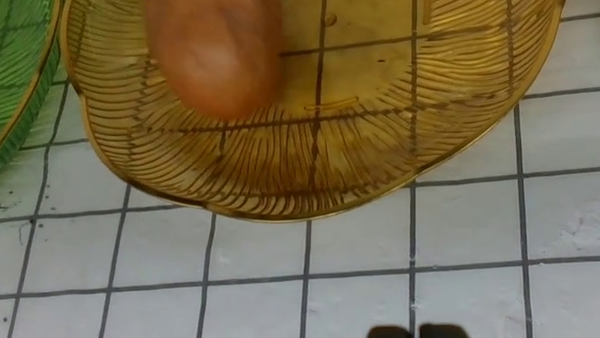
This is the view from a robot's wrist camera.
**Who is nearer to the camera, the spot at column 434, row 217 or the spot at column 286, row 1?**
spot at column 434, row 217

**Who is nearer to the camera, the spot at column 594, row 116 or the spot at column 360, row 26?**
spot at column 594, row 116

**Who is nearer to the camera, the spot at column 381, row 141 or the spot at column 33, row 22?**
spot at column 381, row 141

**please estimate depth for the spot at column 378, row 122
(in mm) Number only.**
386

